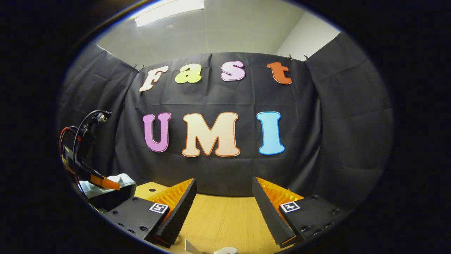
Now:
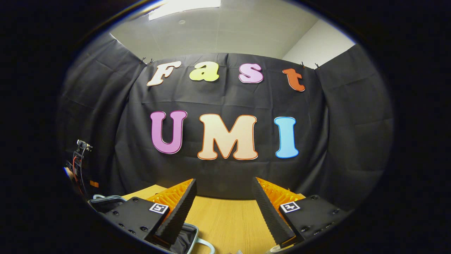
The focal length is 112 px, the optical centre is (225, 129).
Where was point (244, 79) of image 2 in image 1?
[226, 77]
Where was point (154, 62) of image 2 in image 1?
[145, 69]
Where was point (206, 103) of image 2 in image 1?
[189, 103]
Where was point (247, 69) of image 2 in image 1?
[229, 67]
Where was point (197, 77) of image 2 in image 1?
[181, 79]
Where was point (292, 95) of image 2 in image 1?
[277, 89]
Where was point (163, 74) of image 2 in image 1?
[153, 80]
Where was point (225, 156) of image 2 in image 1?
[207, 152]
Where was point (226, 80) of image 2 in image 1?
[208, 80]
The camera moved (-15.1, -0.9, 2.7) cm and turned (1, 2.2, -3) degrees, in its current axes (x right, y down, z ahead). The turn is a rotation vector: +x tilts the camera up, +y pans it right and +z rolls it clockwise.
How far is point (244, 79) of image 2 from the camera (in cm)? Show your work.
In image 1: (226, 77)
Lens distortion: too large to triangulate
Depth by eye ~ 80.7 cm
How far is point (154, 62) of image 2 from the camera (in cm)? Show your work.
In image 1: (145, 69)
Lens distortion: too large to triangulate
Depth by eye ~ 82.5 cm
